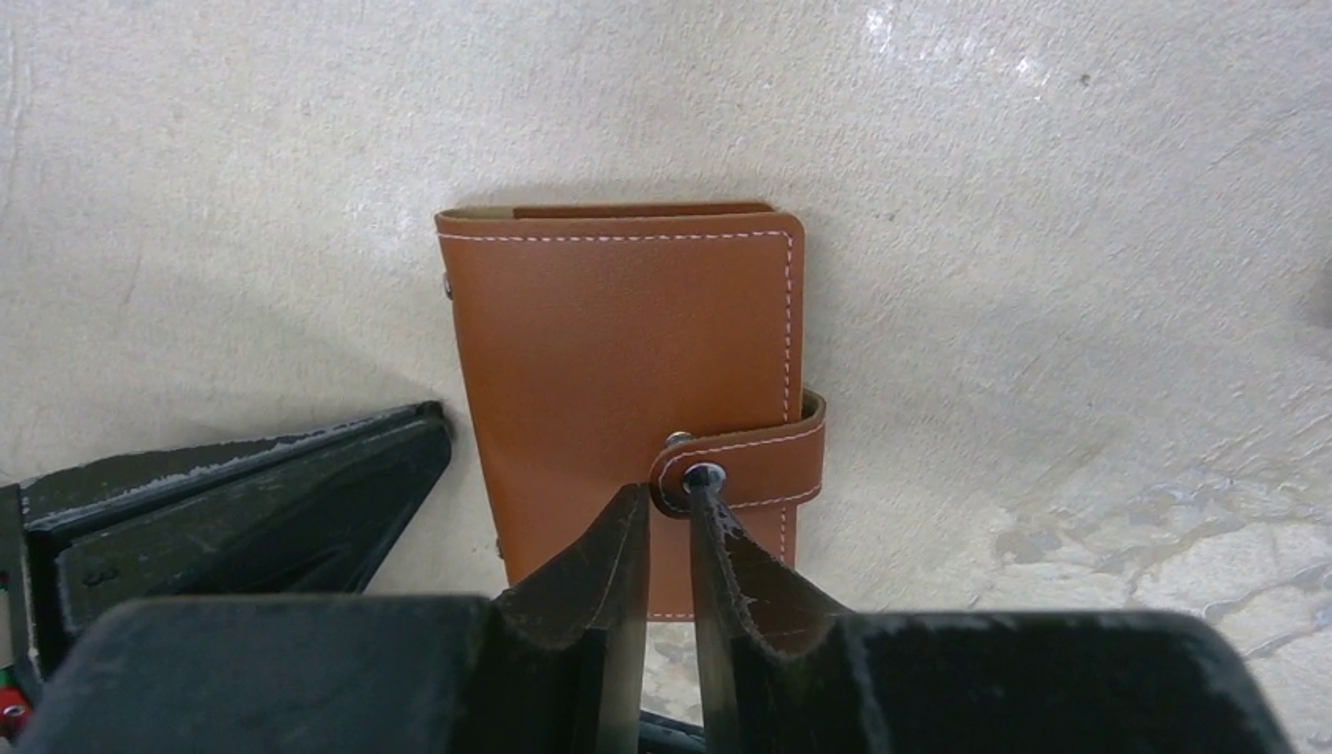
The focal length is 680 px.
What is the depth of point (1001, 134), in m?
0.134
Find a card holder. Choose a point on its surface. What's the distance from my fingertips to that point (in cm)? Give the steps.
Where the fingertips would meet: at (669, 507), depth ≈ 14.8 cm
Card holder: at (627, 346), depth ≈ 14.8 cm
Ahead = object depth - fingertip depth = 14.8 - 14.8 = 0.0 cm
Right of the fingertips ≈ -0.9 cm
Down from the fingertips ≈ -3.5 cm
Distance = √(ahead² + right² + down²) = √(0.0² + (-0.9)² + (-3.5)²) = 3.6 cm
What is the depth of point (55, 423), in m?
0.196
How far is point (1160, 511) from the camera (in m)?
0.167
